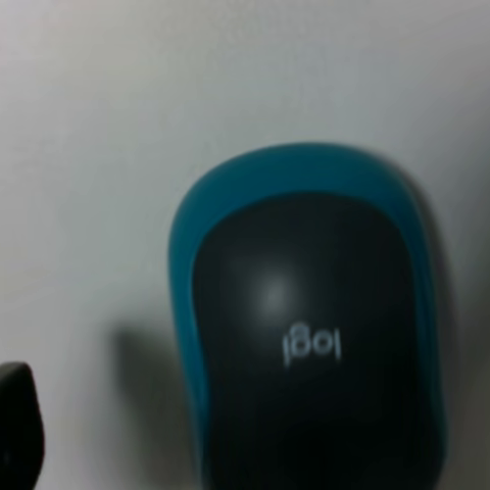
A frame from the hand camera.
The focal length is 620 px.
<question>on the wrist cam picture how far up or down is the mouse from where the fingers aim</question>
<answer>Up by 1.1 inches.</answer>
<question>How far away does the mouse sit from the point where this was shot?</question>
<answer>4.5 inches.</answer>
